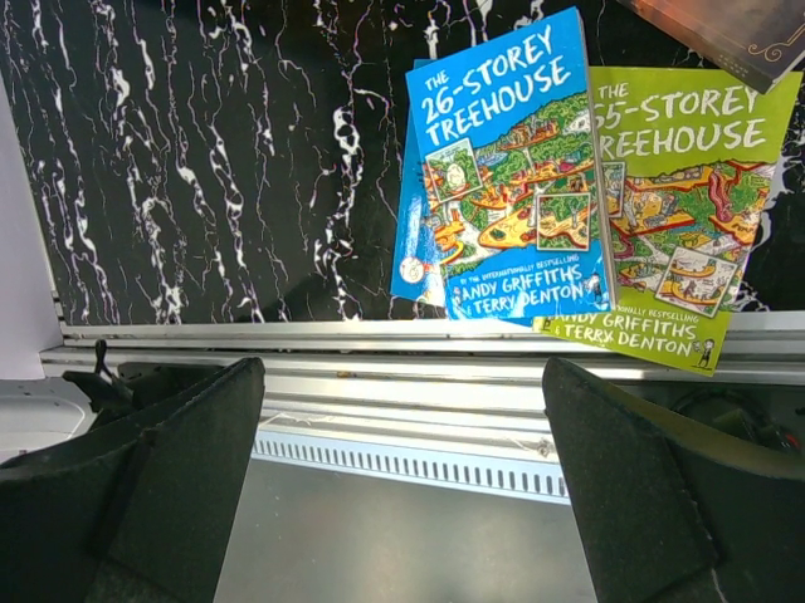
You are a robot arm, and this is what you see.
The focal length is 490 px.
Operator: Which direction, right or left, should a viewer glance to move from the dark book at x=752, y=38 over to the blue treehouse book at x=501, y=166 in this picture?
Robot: left
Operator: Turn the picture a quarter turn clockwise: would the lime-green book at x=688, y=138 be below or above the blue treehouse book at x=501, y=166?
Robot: below
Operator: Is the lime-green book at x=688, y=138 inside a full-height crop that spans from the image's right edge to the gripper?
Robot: yes
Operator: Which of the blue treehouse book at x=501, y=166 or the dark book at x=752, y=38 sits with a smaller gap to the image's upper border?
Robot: the dark book
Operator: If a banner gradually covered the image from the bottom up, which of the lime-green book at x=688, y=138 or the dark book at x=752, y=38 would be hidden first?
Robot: the lime-green book
